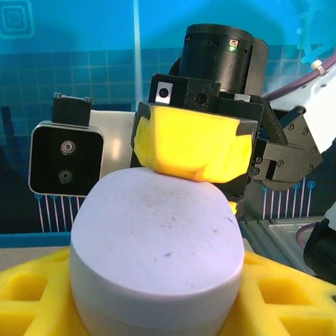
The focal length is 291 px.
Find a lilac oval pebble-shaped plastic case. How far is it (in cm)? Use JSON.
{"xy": [154, 250], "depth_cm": 5.8}
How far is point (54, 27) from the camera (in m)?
0.583
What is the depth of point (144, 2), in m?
0.576
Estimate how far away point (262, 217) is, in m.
0.704
